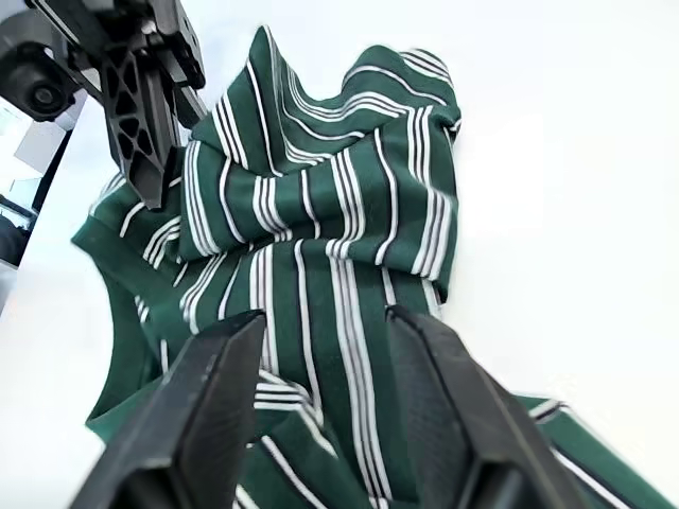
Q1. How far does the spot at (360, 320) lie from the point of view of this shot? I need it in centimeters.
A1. 15 centimeters

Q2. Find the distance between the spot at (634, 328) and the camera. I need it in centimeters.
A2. 12 centimeters

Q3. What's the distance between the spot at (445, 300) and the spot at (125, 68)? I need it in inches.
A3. 8 inches

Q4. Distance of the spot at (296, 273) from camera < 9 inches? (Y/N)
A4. Y

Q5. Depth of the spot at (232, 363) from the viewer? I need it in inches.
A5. 3 inches

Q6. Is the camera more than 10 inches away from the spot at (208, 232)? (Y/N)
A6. N

